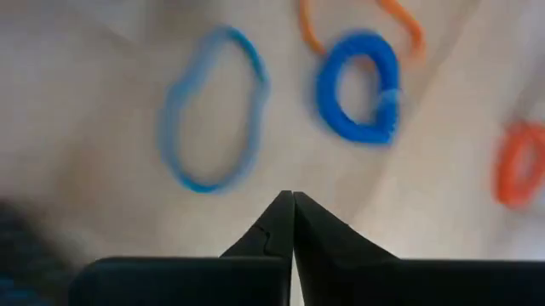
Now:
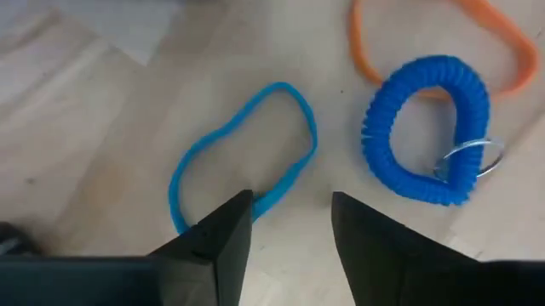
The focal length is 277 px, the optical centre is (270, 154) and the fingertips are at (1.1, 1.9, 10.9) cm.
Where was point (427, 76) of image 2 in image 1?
[358, 46]
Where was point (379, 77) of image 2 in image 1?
[324, 49]
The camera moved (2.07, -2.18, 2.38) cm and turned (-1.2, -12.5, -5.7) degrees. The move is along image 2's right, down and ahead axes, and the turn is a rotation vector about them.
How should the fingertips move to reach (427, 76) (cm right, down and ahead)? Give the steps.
Match in image 1: (358, 46)
Lens distortion: small
With the camera's turn undone = (358, 46) rotated by (1.2, 12.5, 5.7) degrees = (444, 41)
Parallax in y = 41 − 76 = -35 px
Pixels from centre = 41 − 154 = -113 px
Depth = (focal length × move down − pixels from centre × move ahead) ÷ parallax = (277 × (-2.18) − (-113) × 2.38) ÷ (-35) = (-603.86 − (-268.94)) ÷ (-35) = -334.92 ÷ (-35) = 9.6 cm
Right of the camera = (x − centre x) × depth ÷ focal length = (427 − 270) × 9.6 ÷ 277 = 5.4 cm
Down from the camera = (y − centre y) × depth ÷ focal length = (76 − 154) × 9.6 ÷ 277 = -2.7 cm
From the fingertips = (right, down, depth) − fingertips = (5.4, -2.7, 9.6) − (1.1, 1.9, 10.9) = (4.3, -4.6, -1.3) cm
Between the fingers? no
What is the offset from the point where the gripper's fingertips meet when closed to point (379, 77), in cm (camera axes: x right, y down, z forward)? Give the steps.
Match in image 1: (324, 49)
Lens distortion: small
With the camera's turn undone = (324, 49) rotated by (1.2, 12.5, 5.7) degrees = (403, 44)
Parallax in y = 44 − 77 = -33 px
Pixels from centre = 44 − 154 = -110 px
Depth = (focal length × move down − pixels from centre × move ahead) ÷ parallax = (277 × (-2.18) − (-110) × 2.38) ÷ (-33) = (-603.86 − (-261.8)) ÷ (-33) = -342.06 ÷ (-33) = 10.4 cm
Right of the camera = (x − centre x) × depth ÷ focal length = (379 − 270) × 10.4 ÷ 277 = 4.1 cm
Down from the camera = (y − centre y) × depth ÷ focal length = (77 − 154) × 10.4 ÷ 277 = -2.9 cm
From the fingertips = (right, down, depth) − fingertips = (4.1, -2.9, 10.4) − (1.1, 1.9, 10.9) = (3.0, -4.8, -0.5) cm
Between the fingers? no
